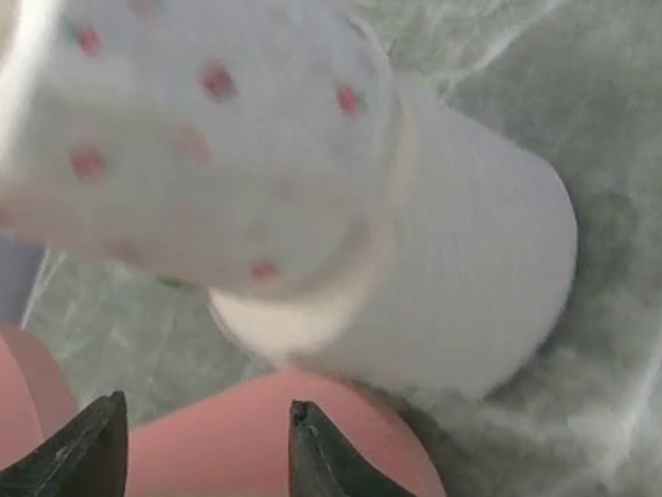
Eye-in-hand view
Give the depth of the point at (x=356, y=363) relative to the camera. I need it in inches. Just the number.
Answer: 11.2
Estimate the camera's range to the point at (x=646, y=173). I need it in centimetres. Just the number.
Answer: 31.7
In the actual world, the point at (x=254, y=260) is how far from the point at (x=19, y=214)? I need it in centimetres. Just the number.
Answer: 6.9
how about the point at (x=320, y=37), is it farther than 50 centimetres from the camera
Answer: Nope
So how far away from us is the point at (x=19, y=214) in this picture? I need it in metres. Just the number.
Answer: 0.195
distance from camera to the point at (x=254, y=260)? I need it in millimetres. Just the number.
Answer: 231
